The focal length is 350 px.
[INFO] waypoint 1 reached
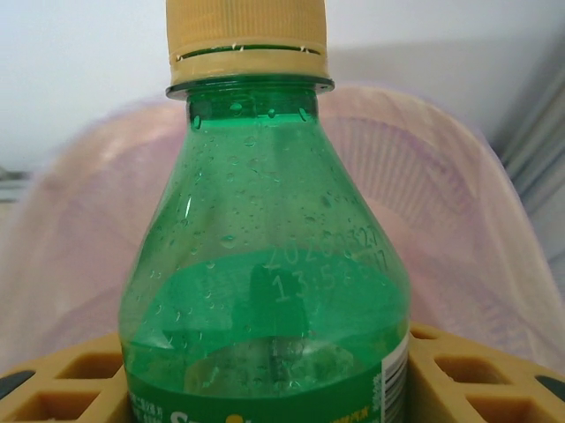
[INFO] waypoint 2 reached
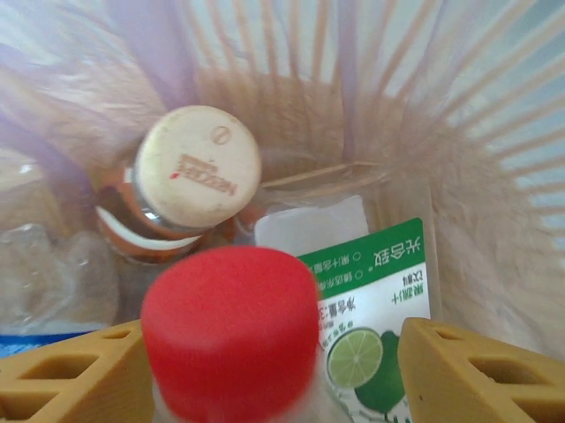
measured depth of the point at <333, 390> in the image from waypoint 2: 122 mm
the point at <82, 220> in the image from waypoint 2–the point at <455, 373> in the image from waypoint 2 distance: 172 mm
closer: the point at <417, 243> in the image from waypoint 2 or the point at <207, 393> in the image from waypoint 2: the point at <207, 393> in the image from waypoint 2
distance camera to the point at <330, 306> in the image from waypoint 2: 120 mm
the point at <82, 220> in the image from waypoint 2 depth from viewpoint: 172 mm
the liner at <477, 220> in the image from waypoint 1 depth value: 176 mm
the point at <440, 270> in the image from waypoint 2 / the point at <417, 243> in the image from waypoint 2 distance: 14 mm
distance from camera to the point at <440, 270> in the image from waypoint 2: 132 mm
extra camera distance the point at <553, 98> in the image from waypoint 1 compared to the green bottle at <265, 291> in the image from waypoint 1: 346 mm
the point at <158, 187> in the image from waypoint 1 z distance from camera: 226 mm
